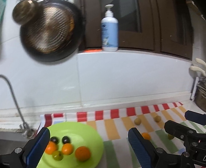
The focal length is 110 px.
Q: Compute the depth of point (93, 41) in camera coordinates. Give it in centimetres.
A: Approx. 40.8cm
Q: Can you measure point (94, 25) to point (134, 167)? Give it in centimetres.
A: Approx. 49.7cm
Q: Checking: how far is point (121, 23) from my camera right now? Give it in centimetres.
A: Approx. 41.8cm
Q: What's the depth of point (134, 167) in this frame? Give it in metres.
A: Approx. 0.200m
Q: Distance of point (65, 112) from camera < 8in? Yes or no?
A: No
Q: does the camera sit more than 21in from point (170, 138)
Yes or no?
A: No
